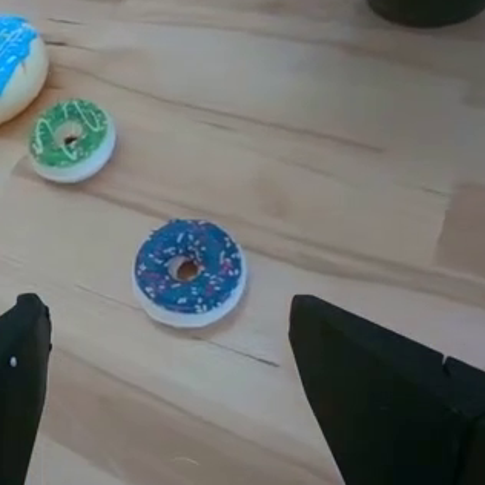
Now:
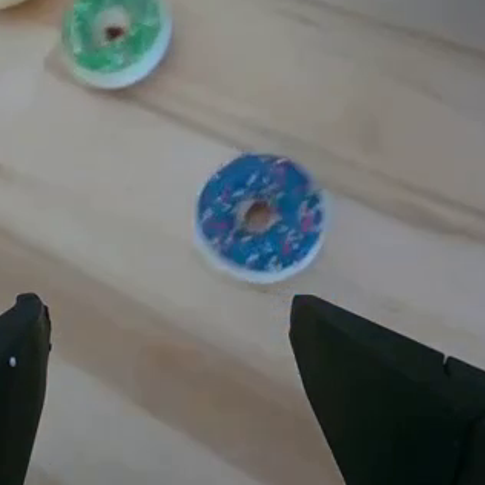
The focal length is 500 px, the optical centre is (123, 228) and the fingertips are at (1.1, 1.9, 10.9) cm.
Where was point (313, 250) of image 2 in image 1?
[235, 294]
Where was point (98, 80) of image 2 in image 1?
[56, 174]
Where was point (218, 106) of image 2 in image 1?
[154, 191]
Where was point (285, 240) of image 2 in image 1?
[207, 284]
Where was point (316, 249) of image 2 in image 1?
[238, 294]
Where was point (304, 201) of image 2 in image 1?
[223, 251]
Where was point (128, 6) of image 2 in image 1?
[81, 119]
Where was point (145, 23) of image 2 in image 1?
[94, 130]
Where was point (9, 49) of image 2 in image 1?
out of view
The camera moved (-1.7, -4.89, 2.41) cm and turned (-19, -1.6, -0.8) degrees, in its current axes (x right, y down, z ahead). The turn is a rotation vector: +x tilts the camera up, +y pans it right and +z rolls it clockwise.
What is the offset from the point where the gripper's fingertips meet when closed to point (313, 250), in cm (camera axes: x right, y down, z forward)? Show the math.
In image 1: (235, 294)
Lens distortion: small
Corrected for the turn = (235, 294) rotated by (19, 1.6, 0.8) degrees = (251, 128)
Parallax in y = 128 - 250 = -122 px
Pixels from centre = 128 - 228 = -100 px
Depth = (focal length × move down - pixels from centre × move ahead) / parallax = (500 × (-4.89) - (-100) × 2.41) / (-122) = (-2445 - (-241)) / (-122) = -2204 / (-122) = 18.1 cm
Right of the camera = (x - centre x) × depth / focal length = (313 - 123) × 18.1 / 500 = 6.9 cm
Down from the camera = (y - centre y) × depth / focal length = (250 - 228) × 18.1 / 500 = 0.8 cm
Offset = (right, down, depth) - fingertips = (6.9, 0.8, 18.1) - (1.1, 1.9, 10.9) = (5.8, -1.1, 7.2) cm
Is that point where the fingertips would close? no
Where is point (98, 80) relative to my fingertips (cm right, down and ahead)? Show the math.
In image 1: (56, 174)
Lens distortion: small
Corrected for the turn = (56, 174) rotated by (19, 1.6, 0.8) degrees = (66, -7)
Parallax in y = -7 - 80 = -87 px
Pixels from centre = -7 - 228 = -235 px
Depth = (focal length × move down - pixels from centre × move ahead) / parallax = (500 × (-4.89) - (-235) × 2.41) / (-87) = (-2445 - (-566.35)) / (-87) = -1878.65 / (-87) = 21.6 cm
Right of the camera = (x - centre x) × depth / focal length = (98 - 123) × 21.6 / 500 = -1.1 cm
Down from the camera = (y - centre y) × depth / focal length = (80 - 228) × 21.6 / 500 = -6.4 cm
Offset = (right, down, depth) - fingertips = (-1.1, -6.4, 21.6) - (1.1, 1.9, 10.9) = (-2.2, -8.3, 10.7) cm
Is that point where the fingertips would close? no
